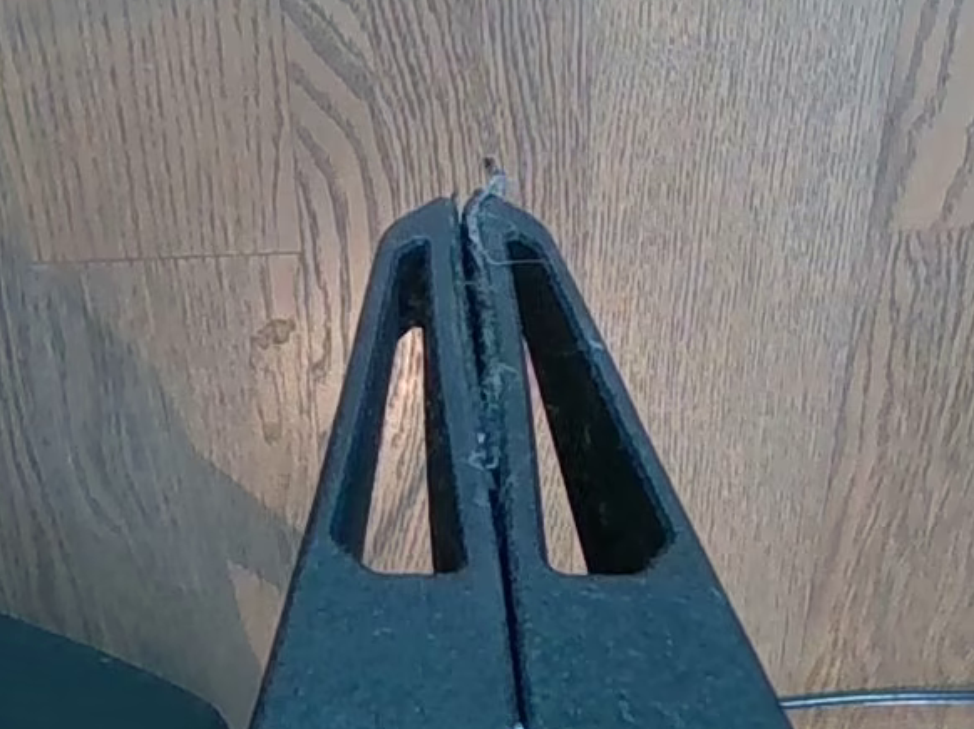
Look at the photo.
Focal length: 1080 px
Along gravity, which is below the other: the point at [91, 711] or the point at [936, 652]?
The point at [936, 652].
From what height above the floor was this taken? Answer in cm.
44.6 cm.
